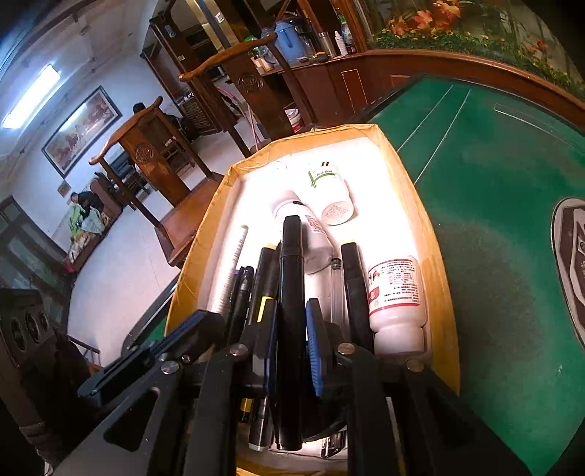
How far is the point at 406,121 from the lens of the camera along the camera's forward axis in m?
0.28

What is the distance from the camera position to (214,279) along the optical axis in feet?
0.69

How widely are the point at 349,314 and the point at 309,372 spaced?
0.05m

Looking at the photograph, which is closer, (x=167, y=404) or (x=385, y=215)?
(x=167, y=404)

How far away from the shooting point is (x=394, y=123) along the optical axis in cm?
27.9

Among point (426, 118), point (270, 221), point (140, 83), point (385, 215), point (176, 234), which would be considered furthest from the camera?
point (140, 83)

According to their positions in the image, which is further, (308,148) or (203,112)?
(203,112)

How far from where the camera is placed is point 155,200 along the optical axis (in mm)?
2731

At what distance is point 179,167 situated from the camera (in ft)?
9.80

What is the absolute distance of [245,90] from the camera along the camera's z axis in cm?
75.1

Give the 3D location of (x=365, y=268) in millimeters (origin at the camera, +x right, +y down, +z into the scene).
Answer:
(57, 17, 165)

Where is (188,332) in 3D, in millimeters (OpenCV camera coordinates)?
(-62, 51, 118)

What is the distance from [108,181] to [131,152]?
3451mm

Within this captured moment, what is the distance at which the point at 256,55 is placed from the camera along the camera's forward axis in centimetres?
128.5

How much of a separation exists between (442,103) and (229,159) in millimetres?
2451

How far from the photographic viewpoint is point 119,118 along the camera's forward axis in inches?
117.85

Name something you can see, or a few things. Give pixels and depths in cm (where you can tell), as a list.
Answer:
- green felt table (494, 176)
- box (402, 176): 14.8 cm
- black marker (291, 278): 12.9 cm

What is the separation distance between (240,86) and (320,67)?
24.77 inches
